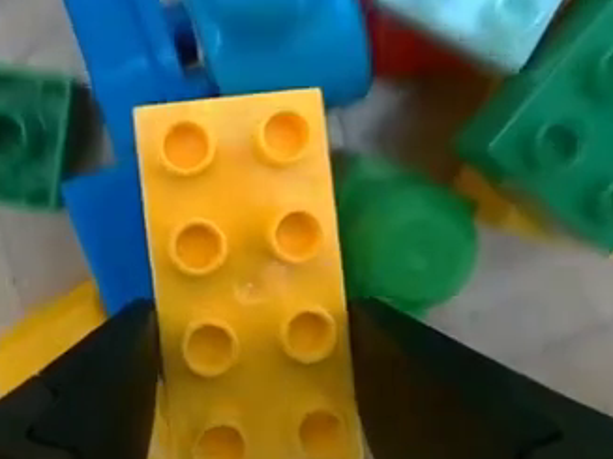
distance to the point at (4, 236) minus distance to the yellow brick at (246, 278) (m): 0.06
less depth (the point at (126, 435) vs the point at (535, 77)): point at (126, 435)
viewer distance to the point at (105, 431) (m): 0.06
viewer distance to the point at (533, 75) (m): 0.12
